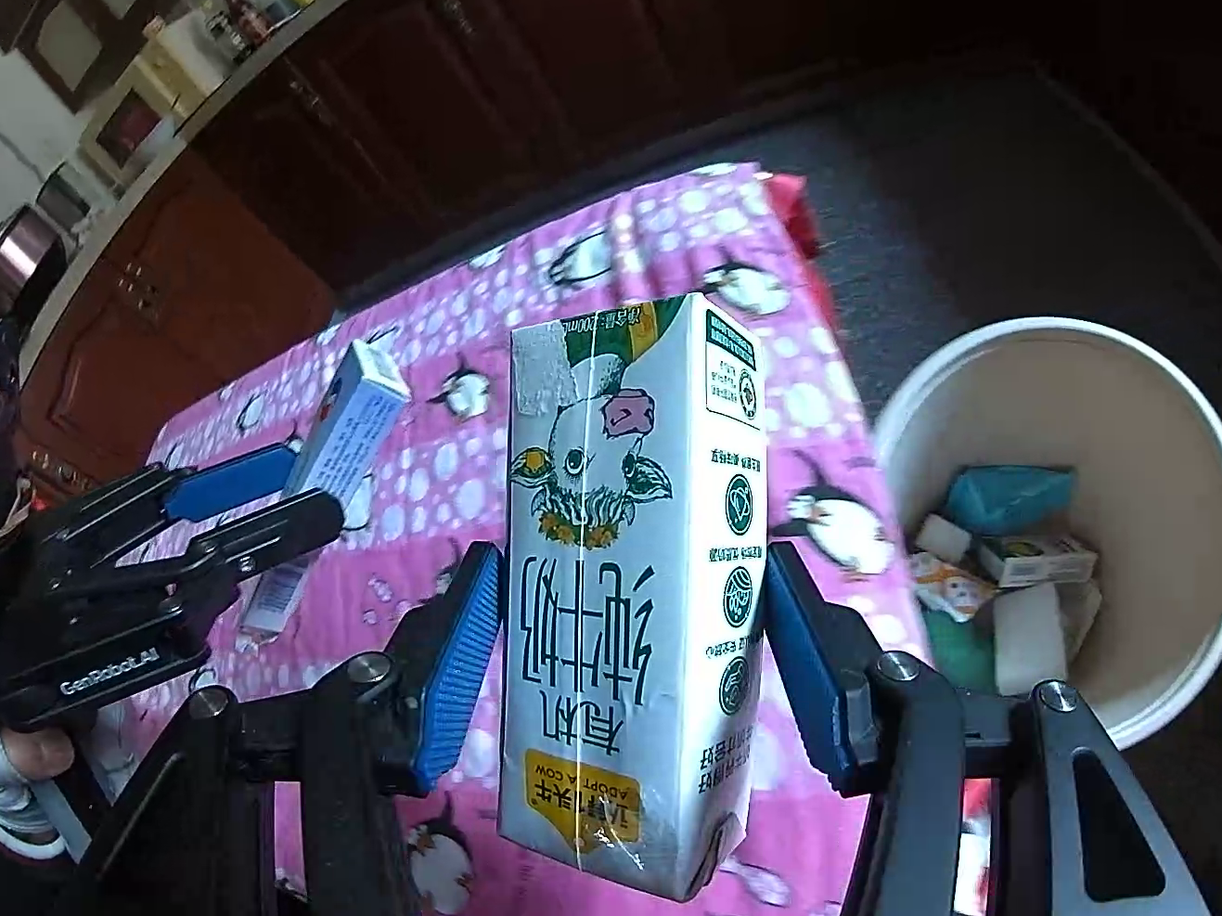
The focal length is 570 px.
From the image, the width of the white milk carton is estimated at 0.047m.
